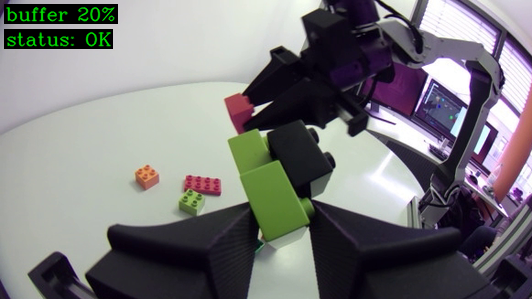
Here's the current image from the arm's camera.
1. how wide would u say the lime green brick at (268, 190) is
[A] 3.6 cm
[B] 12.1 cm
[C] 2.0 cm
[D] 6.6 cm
[C]
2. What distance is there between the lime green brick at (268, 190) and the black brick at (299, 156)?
2.2 cm
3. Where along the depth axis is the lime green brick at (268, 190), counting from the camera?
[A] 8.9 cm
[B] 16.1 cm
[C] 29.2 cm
[A]
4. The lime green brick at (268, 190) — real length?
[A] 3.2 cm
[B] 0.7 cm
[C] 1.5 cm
[A]
